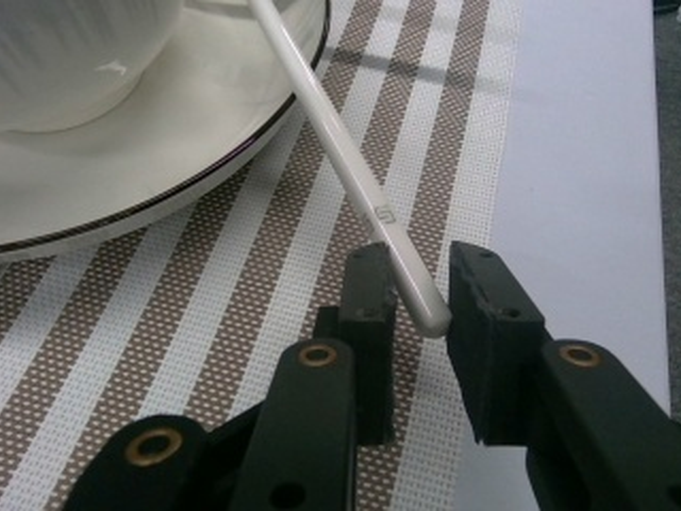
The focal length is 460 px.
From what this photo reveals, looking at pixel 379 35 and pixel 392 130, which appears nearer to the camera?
pixel 392 130

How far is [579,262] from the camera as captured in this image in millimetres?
139

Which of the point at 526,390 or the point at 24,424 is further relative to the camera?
the point at 24,424

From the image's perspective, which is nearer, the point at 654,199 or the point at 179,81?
the point at 654,199

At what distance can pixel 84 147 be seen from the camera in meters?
0.15

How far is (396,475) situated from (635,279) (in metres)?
0.09

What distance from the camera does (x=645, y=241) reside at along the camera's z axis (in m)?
0.14

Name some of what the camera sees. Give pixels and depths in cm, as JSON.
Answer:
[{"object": "saucer", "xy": [88, 201], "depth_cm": 14.5}]

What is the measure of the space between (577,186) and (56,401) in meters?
0.17

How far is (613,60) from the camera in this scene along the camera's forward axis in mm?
179

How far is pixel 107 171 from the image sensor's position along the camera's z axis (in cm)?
15.1

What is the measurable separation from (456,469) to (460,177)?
0.297 feet

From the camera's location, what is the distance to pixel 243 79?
0.17m

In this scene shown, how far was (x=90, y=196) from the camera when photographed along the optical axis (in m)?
0.15

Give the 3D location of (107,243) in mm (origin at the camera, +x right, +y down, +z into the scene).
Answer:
(-71, -4, 148)

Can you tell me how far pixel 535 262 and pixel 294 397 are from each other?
103 mm

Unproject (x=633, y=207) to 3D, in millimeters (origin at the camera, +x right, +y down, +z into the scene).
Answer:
(98, -16, 147)

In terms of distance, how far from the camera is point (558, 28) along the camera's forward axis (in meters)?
0.19
